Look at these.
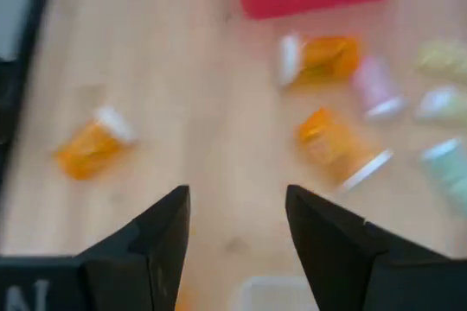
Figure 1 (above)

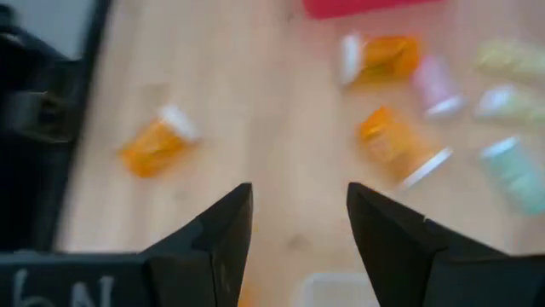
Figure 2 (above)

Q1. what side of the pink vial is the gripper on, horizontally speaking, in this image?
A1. Left

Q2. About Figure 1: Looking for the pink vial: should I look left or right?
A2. Right

